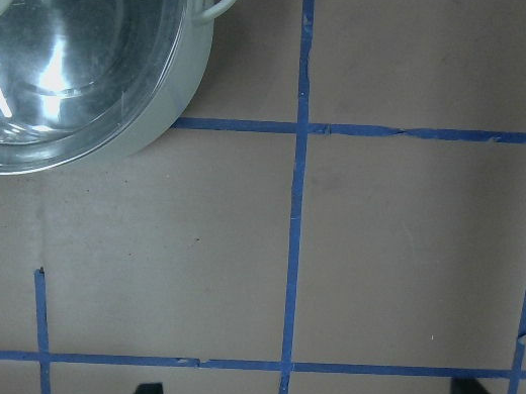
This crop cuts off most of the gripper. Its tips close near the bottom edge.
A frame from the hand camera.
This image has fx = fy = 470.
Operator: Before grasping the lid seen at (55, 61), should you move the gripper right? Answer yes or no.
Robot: No
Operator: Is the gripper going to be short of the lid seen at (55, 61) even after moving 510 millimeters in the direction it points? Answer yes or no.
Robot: No
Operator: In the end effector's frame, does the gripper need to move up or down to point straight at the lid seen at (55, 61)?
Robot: Up
